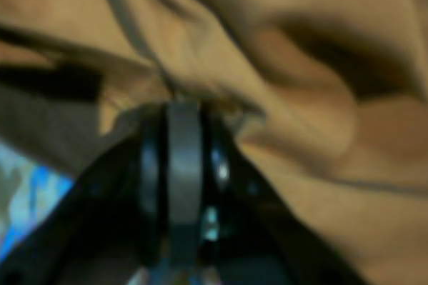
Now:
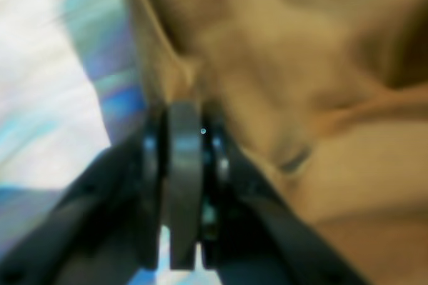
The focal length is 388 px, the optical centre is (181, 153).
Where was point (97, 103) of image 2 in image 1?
out of view
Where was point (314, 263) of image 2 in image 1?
on the gripper
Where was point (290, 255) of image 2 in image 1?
on the gripper
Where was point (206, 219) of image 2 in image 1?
on the gripper
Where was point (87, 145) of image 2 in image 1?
out of view
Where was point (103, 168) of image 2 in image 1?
on the gripper
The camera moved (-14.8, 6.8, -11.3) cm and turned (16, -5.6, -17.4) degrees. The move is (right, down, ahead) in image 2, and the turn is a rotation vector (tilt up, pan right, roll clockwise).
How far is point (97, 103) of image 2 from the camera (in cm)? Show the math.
Match in image 1: out of view, so can't triangulate
Depth by eye ≈ 19.1 cm
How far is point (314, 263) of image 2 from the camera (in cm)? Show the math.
Match in image 1: it moves with the camera, so can't triangulate
Depth by eye ≈ 6.6 cm
